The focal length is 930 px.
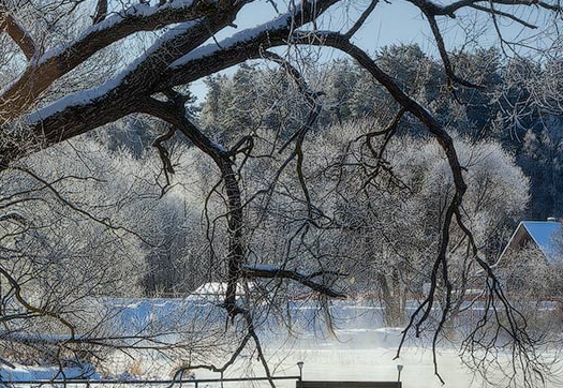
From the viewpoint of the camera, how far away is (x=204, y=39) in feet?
25.4

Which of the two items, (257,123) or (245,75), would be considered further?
(245,75)

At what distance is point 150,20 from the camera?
775cm

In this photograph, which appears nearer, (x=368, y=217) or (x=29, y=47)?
(x=29, y=47)

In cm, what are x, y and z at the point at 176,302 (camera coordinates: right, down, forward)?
(-174, 180, 1529)

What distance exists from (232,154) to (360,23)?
221 cm

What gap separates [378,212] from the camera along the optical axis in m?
10.2

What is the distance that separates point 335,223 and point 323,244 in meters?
2.98

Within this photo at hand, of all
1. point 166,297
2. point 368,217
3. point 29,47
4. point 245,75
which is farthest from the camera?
point 166,297

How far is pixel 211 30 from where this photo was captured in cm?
765

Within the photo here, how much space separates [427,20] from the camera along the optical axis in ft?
28.4

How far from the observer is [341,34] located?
7.48 metres

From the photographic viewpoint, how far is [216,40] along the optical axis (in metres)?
7.85

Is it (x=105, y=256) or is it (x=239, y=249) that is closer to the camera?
(x=239, y=249)

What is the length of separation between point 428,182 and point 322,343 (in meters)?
13.4

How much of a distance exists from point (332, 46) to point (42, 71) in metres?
2.43

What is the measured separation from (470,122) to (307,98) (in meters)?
8.80

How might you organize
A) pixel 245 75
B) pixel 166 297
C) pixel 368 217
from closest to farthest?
pixel 368 217 < pixel 245 75 < pixel 166 297

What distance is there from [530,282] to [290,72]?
42.5 feet

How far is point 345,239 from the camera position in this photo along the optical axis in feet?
37.0

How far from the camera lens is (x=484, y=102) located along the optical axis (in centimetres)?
1050

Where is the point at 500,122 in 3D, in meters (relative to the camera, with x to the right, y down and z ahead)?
(2.08, -0.67, 8.89)

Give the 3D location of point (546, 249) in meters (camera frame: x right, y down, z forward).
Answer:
(5.02, 1.05, 17.71)
